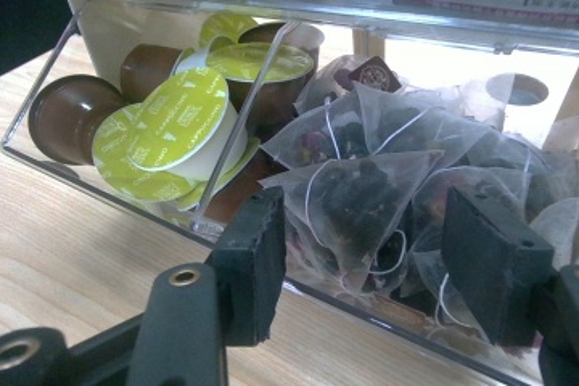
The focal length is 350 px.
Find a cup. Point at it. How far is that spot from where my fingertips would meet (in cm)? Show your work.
Where the fingertips would meet: at (362, 219), depth ~ 11.2 cm
Cup: at (79, 100), depth ~ 18.1 cm
Ahead = object depth - fingertip depth = 18.1 - 11.2 = 6.9 cm
Right of the fingertips ~ -14.2 cm
Down from the fingertips ~ -5.7 cm
Straight-line distance = sqrt(ahead**2 + right**2 + down**2) = sqrt(6.9**2 + (-14.2)**2 + (-5.7)**2) = 16.8 cm
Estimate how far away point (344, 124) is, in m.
0.156
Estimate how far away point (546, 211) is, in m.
0.112
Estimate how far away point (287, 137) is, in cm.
15.5
